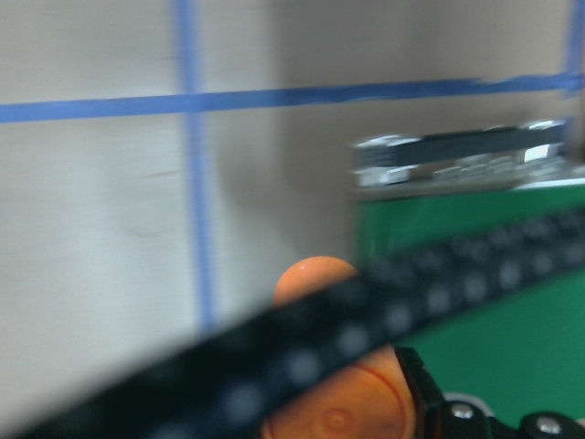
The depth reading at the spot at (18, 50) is 22.2 cm.
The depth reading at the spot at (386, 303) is 14.5 cm.
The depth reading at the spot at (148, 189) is 25.1 cm.
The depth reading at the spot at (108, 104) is 23.5 cm.
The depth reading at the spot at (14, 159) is 23.7 cm.
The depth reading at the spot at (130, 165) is 24.6 cm.
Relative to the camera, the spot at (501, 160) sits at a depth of 21.2 cm.
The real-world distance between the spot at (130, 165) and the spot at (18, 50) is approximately 8.0 cm.
